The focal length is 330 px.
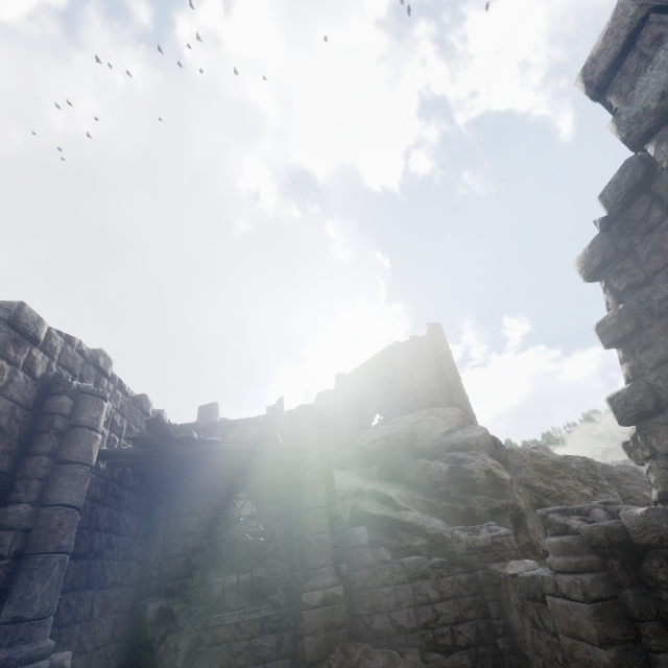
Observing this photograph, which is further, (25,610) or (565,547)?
(565,547)

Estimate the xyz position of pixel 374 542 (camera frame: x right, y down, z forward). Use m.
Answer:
(1.42, 7.38, 11.84)

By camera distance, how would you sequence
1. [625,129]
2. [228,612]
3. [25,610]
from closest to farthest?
[625,129] < [25,610] < [228,612]

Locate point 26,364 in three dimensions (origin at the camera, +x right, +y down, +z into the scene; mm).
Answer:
(-4842, 485, 5262)

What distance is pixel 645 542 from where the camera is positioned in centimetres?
442

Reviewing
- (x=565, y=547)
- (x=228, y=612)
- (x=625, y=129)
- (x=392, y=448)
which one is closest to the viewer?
(x=625, y=129)

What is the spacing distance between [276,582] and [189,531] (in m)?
2.70

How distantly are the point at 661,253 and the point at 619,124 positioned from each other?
5.93 ft

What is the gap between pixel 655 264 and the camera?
419 cm

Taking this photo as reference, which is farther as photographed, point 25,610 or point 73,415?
point 73,415

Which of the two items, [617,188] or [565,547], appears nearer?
[617,188]

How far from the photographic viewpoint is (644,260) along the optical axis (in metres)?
4.32

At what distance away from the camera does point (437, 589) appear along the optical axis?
28.6ft

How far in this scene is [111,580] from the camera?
7047mm

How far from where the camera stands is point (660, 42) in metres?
3.05

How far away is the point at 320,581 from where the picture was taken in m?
8.14

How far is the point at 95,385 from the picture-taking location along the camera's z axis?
7008mm

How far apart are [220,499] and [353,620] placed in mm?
4619

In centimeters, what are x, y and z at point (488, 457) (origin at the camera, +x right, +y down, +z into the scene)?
(735, 586, 1583)

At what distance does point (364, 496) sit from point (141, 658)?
8210 mm

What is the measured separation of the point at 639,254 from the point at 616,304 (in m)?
0.72

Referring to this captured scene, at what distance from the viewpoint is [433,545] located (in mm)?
11797

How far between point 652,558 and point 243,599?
386 inches
